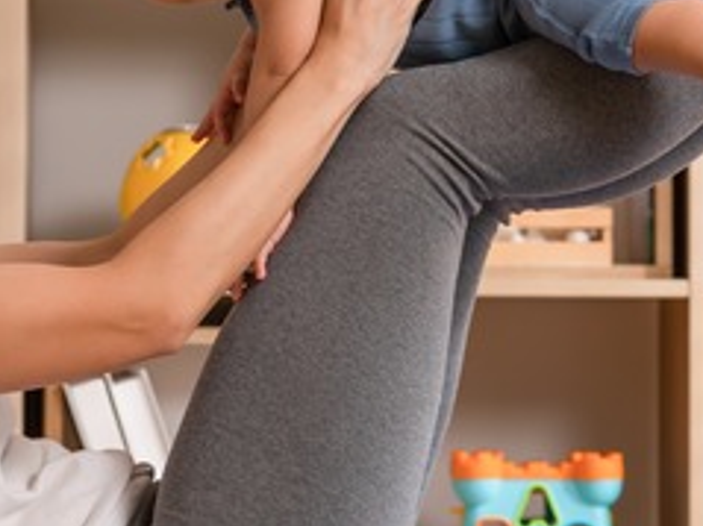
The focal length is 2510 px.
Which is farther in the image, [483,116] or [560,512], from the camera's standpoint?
[560,512]

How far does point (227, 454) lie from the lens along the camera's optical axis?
1618mm

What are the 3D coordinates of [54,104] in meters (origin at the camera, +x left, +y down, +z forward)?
(0.45, -0.24, 3.81)

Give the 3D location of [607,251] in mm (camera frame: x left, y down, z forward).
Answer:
(-363, -17, 3581)

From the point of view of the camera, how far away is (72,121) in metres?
3.82

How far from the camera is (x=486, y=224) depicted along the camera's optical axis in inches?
68.9

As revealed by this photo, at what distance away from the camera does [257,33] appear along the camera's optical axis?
6.27 ft

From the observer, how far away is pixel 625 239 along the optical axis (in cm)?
384

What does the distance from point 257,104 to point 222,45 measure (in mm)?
2020

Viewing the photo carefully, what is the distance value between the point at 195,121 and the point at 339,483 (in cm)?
223

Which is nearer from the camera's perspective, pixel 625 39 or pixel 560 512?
pixel 625 39

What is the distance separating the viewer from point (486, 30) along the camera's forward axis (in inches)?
73.8

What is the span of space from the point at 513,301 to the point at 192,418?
7.30 feet

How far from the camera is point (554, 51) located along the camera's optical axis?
1.74 meters

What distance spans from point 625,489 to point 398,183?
228 cm

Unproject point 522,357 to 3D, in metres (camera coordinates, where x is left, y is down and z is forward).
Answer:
(-0.26, 0.14, 3.85)

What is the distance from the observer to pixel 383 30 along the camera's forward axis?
175 centimetres

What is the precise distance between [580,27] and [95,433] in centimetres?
174

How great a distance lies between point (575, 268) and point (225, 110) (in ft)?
5.28

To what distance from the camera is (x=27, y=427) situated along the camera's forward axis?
140 inches

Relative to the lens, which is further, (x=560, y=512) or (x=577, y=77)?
(x=560, y=512)
